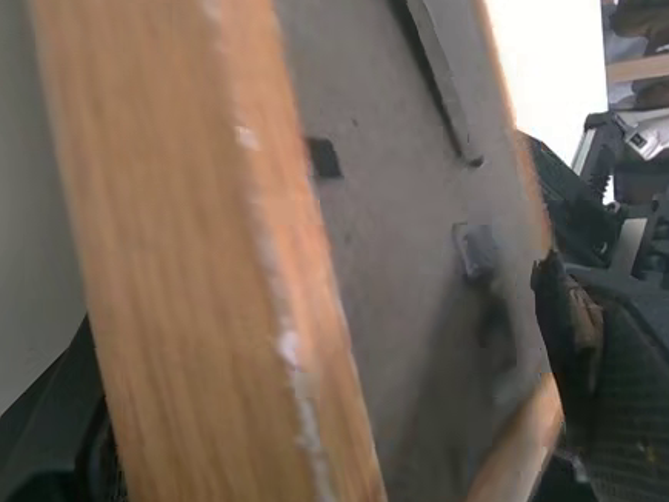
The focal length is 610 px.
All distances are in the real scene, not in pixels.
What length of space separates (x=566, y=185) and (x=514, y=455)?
12.2cm

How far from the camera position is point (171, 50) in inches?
2.24

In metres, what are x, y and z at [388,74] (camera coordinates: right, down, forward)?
(0.009, -0.029, 0.098)

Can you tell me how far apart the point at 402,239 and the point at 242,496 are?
0.042 meters

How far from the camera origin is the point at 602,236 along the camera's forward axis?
0.628 ft

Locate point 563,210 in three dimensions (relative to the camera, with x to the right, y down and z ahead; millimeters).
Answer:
(72, -13, 193)

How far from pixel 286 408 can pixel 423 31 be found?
0.267 feet

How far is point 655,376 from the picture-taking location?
6.9cm

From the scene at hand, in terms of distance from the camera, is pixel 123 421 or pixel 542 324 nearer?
pixel 123 421

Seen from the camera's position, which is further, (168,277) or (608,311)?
(608,311)

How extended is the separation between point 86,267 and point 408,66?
6.7 centimetres

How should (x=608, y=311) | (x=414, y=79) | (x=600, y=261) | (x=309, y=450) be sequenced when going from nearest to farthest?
(x=309, y=450) → (x=608, y=311) → (x=414, y=79) → (x=600, y=261)

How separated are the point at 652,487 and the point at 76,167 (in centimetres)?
7.3

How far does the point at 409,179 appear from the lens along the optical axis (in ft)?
0.313

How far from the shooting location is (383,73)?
96 mm

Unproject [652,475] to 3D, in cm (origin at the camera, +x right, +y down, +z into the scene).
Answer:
(3.6, 2.6, 7.0)

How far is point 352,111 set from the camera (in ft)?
0.276

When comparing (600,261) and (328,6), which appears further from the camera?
(600,261)

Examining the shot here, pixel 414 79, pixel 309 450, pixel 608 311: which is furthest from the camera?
pixel 414 79

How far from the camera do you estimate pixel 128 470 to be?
0.061 m

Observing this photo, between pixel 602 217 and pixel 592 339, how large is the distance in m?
0.126

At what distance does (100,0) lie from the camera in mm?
59

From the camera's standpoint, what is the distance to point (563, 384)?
90 millimetres
